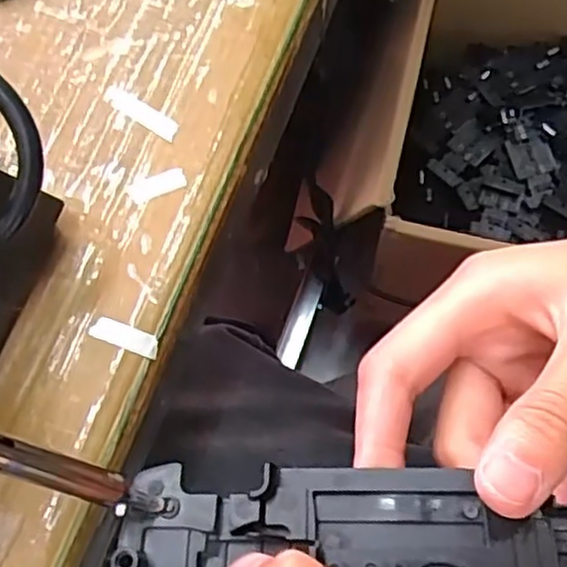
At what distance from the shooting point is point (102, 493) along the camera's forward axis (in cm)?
16.3

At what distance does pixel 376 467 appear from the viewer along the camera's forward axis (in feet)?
0.604

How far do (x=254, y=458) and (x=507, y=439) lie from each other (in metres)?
0.231

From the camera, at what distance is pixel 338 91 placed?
30.44 inches

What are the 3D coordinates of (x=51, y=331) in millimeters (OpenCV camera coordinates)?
(-64, 13, 193)

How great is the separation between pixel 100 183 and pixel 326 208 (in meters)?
0.485

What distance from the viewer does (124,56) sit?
0.217m

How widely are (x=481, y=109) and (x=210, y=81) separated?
74.0 cm

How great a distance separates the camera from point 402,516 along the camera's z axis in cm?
17.8

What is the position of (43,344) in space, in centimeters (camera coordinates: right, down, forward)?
(-6.6, 1.7, 19.1)

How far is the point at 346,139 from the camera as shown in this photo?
2.643ft

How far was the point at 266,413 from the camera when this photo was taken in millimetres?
395

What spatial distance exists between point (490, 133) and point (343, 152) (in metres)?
0.202

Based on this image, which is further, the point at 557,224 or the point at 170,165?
the point at 557,224

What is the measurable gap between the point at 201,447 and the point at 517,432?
0.812 feet

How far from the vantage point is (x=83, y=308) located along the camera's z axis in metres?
0.195

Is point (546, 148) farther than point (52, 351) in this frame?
Yes

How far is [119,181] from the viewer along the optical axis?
206 mm

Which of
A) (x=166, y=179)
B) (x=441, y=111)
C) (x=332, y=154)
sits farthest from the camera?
(x=441, y=111)

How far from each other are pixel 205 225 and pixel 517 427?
0.101m

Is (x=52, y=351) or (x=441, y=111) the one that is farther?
(x=441, y=111)

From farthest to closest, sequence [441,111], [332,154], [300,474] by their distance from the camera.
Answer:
[441,111] > [332,154] > [300,474]

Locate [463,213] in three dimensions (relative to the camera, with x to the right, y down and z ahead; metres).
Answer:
(0.223, -0.087, 0.872)
